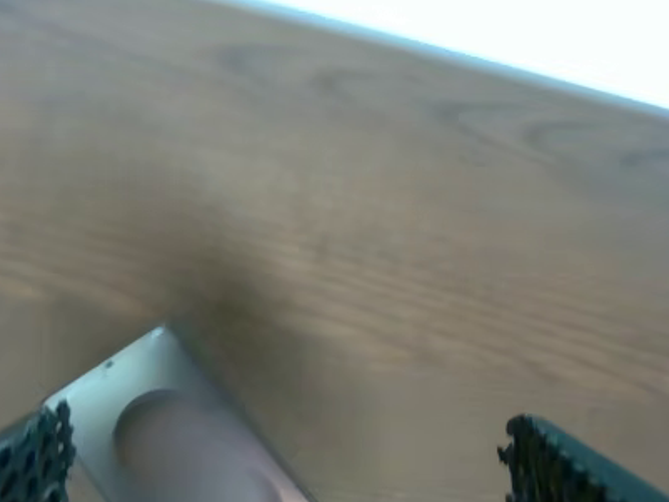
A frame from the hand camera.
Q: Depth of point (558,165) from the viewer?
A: 20.1 inches
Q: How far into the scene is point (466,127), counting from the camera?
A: 19.7 inches
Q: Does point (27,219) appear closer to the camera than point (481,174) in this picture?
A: yes
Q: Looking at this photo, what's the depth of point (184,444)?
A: 10.7 inches
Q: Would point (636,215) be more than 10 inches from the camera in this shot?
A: yes
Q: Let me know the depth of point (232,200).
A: 14.8 inches
